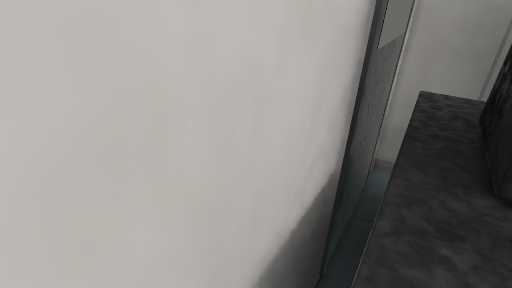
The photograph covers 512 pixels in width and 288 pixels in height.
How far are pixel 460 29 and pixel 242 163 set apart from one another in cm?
224.4

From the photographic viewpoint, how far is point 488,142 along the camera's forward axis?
1.005 m

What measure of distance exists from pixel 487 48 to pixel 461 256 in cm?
194.4

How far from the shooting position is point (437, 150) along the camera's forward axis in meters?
1.045

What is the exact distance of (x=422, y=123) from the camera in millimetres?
1268

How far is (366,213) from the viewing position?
6.774 feet

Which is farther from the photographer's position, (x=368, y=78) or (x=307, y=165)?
(x=368, y=78)

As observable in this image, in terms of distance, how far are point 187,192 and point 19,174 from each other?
17.5cm

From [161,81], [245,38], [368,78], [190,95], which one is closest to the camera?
[161,81]

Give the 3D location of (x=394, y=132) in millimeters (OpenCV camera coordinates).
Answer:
(1185, -98, 2457)

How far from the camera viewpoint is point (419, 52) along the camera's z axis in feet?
7.033

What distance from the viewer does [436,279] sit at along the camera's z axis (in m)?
0.560

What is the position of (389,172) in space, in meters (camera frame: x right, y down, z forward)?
(1.193, 0.255, 2.565)

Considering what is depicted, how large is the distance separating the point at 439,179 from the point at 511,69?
518 millimetres

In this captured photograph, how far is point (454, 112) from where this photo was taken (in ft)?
4.629

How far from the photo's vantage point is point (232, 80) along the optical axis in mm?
355

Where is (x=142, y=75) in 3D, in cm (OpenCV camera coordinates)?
(-9.5, -5.8, 24.1)

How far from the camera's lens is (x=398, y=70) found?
2.239m

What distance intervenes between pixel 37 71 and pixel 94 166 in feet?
0.263

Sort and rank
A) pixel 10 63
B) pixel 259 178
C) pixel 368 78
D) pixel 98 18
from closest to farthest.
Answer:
pixel 10 63, pixel 98 18, pixel 259 178, pixel 368 78

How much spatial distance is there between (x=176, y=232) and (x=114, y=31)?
23.0cm

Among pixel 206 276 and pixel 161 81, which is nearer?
pixel 161 81

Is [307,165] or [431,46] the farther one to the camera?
[431,46]
